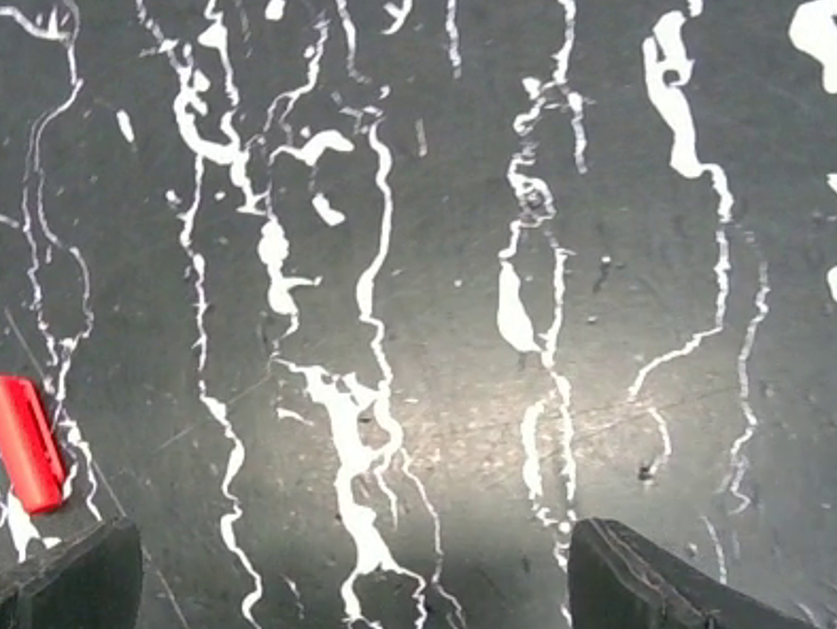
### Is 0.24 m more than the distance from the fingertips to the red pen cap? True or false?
True

